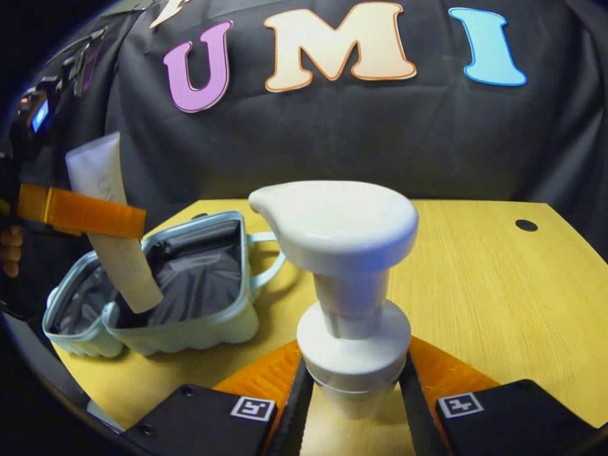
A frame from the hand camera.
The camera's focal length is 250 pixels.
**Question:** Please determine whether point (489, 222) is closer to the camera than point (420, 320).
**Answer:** no

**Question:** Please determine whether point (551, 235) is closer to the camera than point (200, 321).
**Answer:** no

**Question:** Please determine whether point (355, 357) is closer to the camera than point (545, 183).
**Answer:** yes

